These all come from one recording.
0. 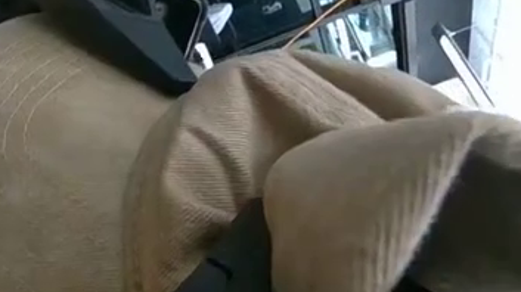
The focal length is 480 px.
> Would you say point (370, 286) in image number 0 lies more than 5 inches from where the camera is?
No
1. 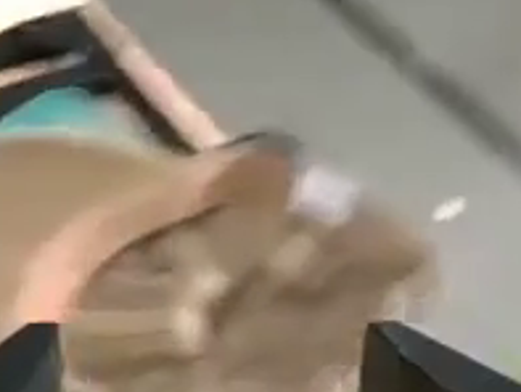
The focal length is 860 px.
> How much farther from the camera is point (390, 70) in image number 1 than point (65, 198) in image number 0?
83.4 inches
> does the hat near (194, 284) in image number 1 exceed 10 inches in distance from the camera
Yes
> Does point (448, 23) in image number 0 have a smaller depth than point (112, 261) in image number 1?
No
